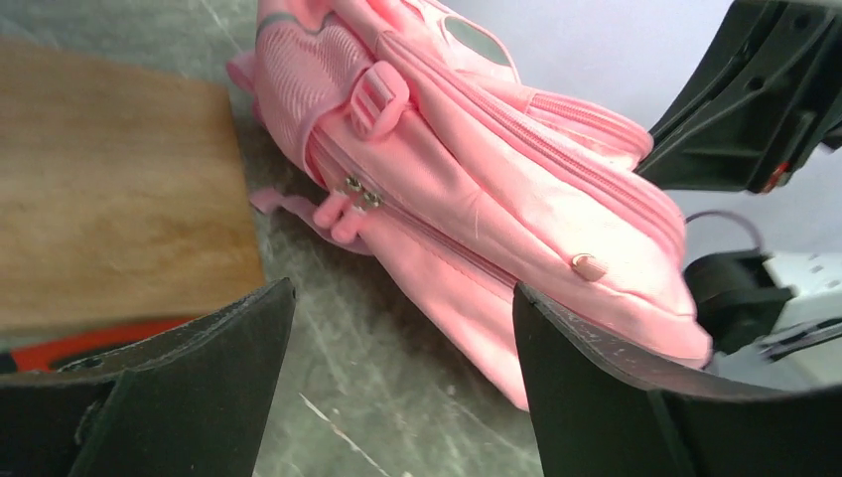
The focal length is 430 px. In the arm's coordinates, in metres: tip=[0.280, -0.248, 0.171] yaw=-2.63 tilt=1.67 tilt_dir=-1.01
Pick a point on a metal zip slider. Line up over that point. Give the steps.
Metal zip slider: pixel (329, 213)
Going straight down, the gripper lands at: (283, 441)
Error right in the image ≈ -0.019 m (measured parallel to the ground, though from here the point appears right of the landing spot)
Error up in the image ≈ 0.108 m
Image right, in the arm's axes = (cos(yaw), sin(yaw)) = (cos(-2.63), sin(-2.63)) = (-0.872, -0.490)
Image up, in the arm's axes = (-sin(yaw), cos(yaw)) = (0.490, -0.872)
Move = error right × image right + error up × image up = -0.019 × (-0.872, -0.490) + 0.108 × (0.490, -0.872) = (0.069, -0.085) m
Target = tip + move = (0.280, -0.248) + (0.069, -0.085) = (0.349, -0.333) m
Length of the move = √(0.069² + (-0.085)²) = 0.109 m
Lined up before the move (within 0.02 m)? 0.109 ≥ 0.02, so no
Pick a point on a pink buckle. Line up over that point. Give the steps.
Pink buckle: pixel (381, 89)
Going straight down, the gripper lands at: (283, 441)
Error right in the image ≈ -0.020 m (measured parallel to the ground, though from here the point appears right of the landing spot)
Error up in the image ≈ 0.126 m
Image right, in the arm's axes = (cos(yaw), sin(yaw)) = (cos(-2.63), sin(-2.63)) = (-0.872, -0.490)
Image up, in the arm's axes = (-sin(yaw), cos(yaw)) = (0.490, -0.872)
Move = error right × image right + error up × image up = -0.020 × (-0.872, -0.490) + 0.126 × (0.490, -0.872) = (0.079, -0.100) m
Target = tip + move = (0.280, -0.248) + (0.079, -0.100) = (0.359, -0.348) m
Length of the move = √(0.079² + (-0.100)²) = 0.127 m
Lined up before the move (within 0.02 m)? 0.127 ≥ 0.02, so no
